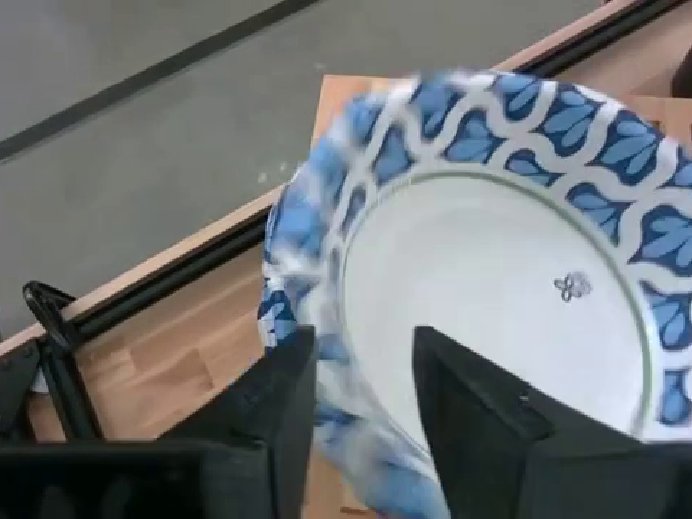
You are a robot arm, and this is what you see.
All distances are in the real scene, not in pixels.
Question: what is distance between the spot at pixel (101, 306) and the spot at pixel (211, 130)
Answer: 838 millimetres

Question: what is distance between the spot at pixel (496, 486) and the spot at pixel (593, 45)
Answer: 409 millimetres

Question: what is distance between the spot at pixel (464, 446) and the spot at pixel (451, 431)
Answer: 5 millimetres

